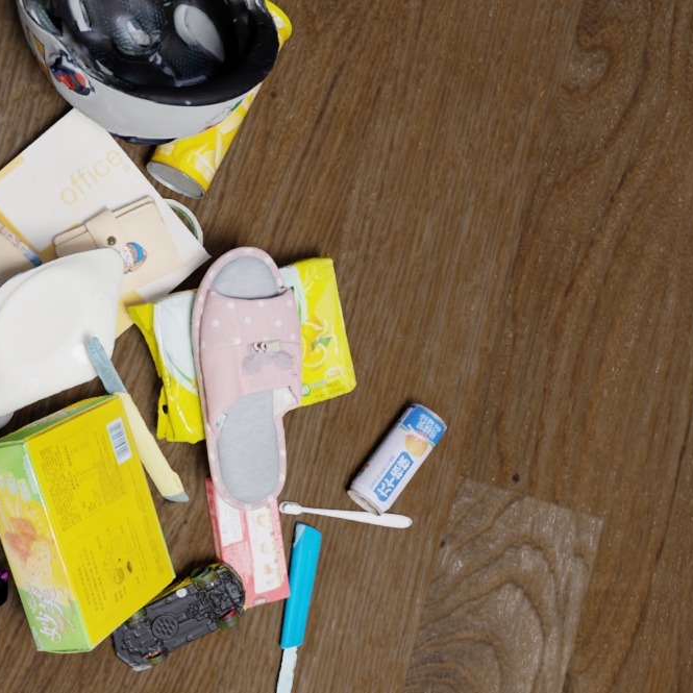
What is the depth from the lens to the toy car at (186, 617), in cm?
103.6
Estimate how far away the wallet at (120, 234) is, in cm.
98.4
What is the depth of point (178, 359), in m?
1.011
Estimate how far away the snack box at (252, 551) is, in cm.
107.8
